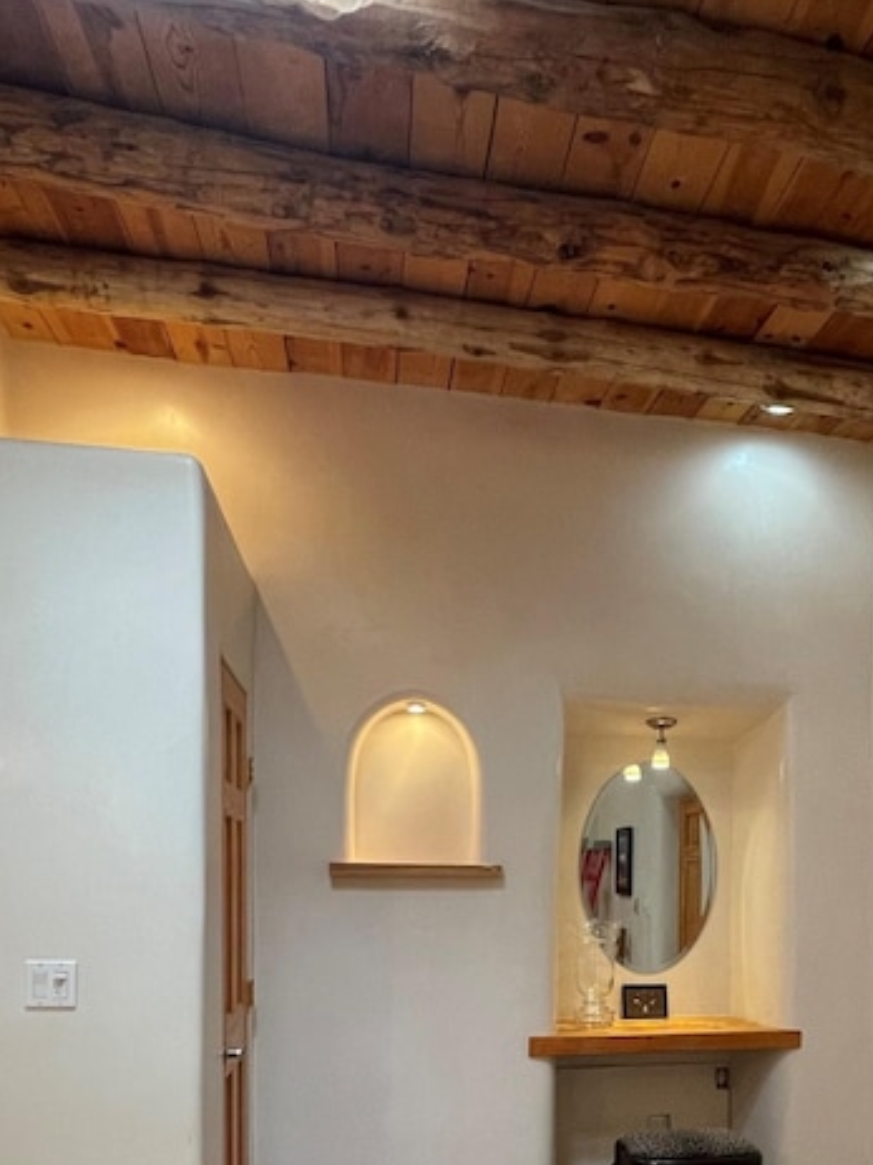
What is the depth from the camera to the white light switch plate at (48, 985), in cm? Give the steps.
Edge pixels: (25, 985), (77, 985)
Real size across the view ≈ 11.7 cm
Apparent size = 77 − 25 = 52 px
Focal length ≈ 1050 px
Depth = focal length × real size / apparent size = 1050 × 11.7 / 52 = 236.2 cm
